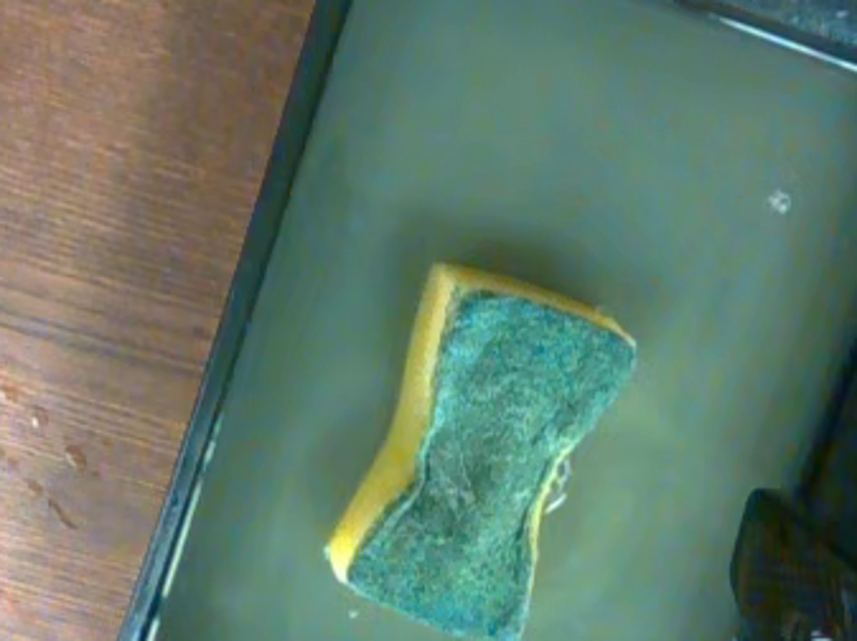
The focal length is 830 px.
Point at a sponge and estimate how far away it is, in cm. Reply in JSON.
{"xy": [499, 456], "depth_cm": 21.9}
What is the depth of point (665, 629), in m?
0.253
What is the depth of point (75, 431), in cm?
24.3
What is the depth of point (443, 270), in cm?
23.4
